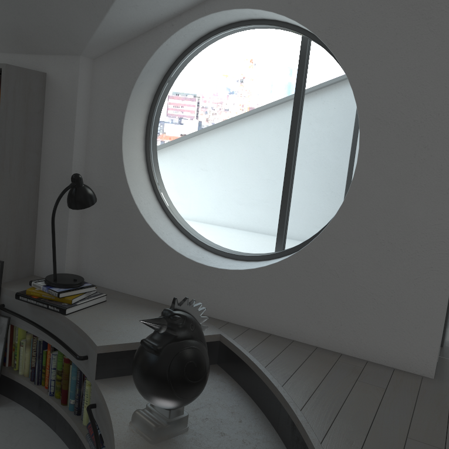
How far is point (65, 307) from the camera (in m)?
3.087
